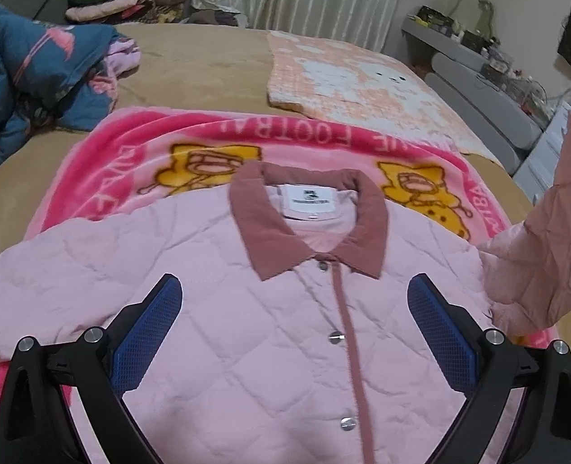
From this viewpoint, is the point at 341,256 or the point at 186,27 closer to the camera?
the point at 341,256

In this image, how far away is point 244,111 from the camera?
60.8 cm

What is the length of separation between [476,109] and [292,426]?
6.253ft

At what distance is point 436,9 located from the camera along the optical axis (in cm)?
176.3

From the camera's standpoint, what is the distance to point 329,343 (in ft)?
0.93

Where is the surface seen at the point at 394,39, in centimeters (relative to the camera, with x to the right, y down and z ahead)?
(106.6, -185.0, 208.3)

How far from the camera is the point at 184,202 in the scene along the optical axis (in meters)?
0.36

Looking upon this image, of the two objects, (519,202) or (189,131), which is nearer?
(189,131)

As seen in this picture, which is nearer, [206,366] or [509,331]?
[206,366]

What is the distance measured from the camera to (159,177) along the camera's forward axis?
41.9cm

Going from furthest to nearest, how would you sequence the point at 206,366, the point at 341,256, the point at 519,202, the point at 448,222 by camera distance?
1. the point at 519,202
2. the point at 448,222
3. the point at 341,256
4. the point at 206,366

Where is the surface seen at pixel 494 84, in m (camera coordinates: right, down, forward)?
(1.487, -0.993, 1.338)

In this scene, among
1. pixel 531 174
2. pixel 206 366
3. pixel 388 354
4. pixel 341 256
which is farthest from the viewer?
pixel 531 174

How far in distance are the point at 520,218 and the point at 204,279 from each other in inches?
29.81

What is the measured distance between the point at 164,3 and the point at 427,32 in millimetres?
2137

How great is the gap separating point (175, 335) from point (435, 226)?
41.0 cm

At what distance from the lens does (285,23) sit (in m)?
1.92

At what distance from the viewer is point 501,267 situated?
33.3 cm

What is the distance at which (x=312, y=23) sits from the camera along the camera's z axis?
1950 mm

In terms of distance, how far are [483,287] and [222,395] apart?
0.40 meters

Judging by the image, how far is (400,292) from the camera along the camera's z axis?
0.33 m

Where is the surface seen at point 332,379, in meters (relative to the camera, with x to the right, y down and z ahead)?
(0.047, 0.155, 0.259)

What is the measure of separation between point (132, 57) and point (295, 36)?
0.88m
